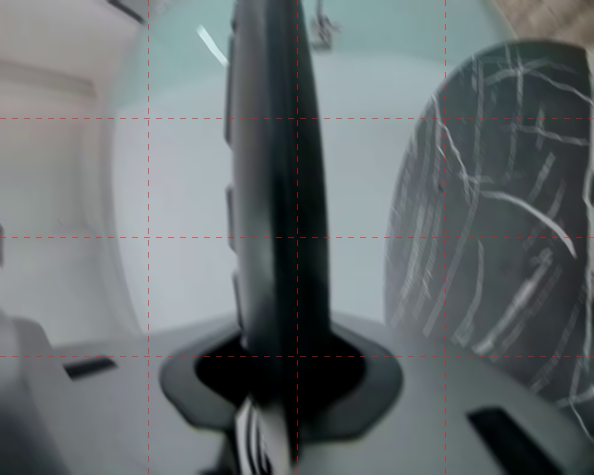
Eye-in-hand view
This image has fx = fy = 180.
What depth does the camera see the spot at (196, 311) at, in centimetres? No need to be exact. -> 102
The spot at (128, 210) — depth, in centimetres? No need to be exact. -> 95
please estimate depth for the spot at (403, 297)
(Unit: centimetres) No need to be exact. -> 51
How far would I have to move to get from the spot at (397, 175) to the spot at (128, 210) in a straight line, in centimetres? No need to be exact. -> 160
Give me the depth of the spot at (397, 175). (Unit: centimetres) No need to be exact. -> 63
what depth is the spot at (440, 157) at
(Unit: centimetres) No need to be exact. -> 34
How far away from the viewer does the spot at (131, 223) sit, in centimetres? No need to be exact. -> 97
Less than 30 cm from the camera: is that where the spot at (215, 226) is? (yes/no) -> No.
